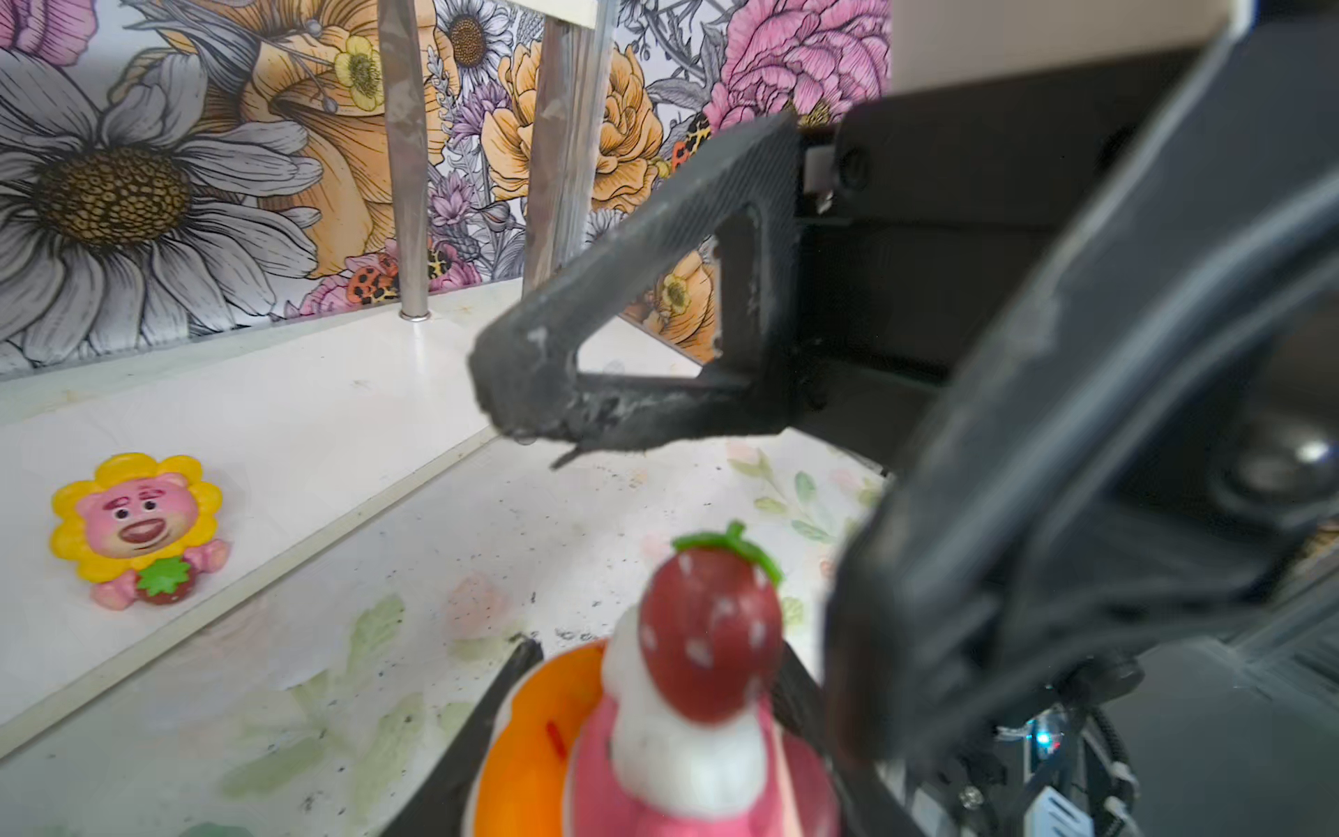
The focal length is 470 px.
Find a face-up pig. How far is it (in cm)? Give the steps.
Pixel: (141, 515)
Edge pixels: (127, 482), (153, 551)
Span in the image = sqrt((153 - 127)^2 + (551 - 482)^2) = 74 px
Real span ≈ 3.3 cm
Distance from the camera = focal length * real span / span in the image = 470 * 3.3 / 74 = 21.0 cm
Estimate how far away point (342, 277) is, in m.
0.618
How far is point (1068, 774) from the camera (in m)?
0.350
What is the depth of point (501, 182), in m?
0.737
